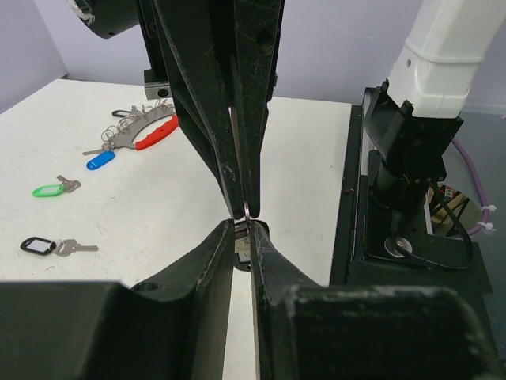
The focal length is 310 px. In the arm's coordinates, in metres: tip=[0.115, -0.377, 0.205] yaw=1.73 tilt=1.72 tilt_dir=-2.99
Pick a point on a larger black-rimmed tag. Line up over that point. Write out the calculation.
Larger black-rimmed tag: pixel (37, 245)
Where the gripper would land: (241, 236)
Offset right in the picture: about -0.275 m
Offset up in the picture: about 0.139 m (as if seen from straight overhead; perspective puts the point's pixel below the landing spot)
Picture right, in the arm's axes = (cos(yaw), sin(yaw)) = (cos(1.73), sin(1.73)) = (-0.159, 0.987)
Picture up, in the arm's axes = (-sin(yaw), cos(yaw)) = (-0.987, -0.159)
Move = offset right * picture right + offset up * picture up = -0.275 * (-0.159, 0.987) + 0.139 * (-0.987, -0.159) = (-0.093, -0.294) m
Goal = tip + move = (0.115, -0.377) + (-0.093, -0.294) = (0.022, -0.671) m
Length of the move = sqrt((-0.093)^2 + (-0.294)^2) = 0.308 m
Lined up already (within 0.02 m)? 0.308 >= 0.02, so no
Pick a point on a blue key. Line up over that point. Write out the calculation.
Blue key: pixel (104, 157)
Where the gripper would land: (241, 236)
Offset right in the picture: about -0.249 m
Offset up in the picture: about 0.314 m
Picture right, in the arm's axes = (cos(yaw), sin(yaw)) = (cos(1.73), sin(1.73)) = (-0.159, 0.987)
Picture up, in the arm's axes = (-sin(yaw), cos(yaw)) = (-0.987, -0.159)
Move = offset right * picture right + offset up * picture up = -0.249 * (-0.159, 0.987) + 0.314 * (-0.987, -0.159) = (-0.270, -0.296) m
Goal = tip + move = (0.115, -0.377) + (-0.270, -0.296) = (-0.155, -0.673) m
Length of the move = sqrt((-0.270)^2 + (-0.296)^2) = 0.401 m
Lined up already (within 0.02 m)? 0.401 >= 0.02, so no
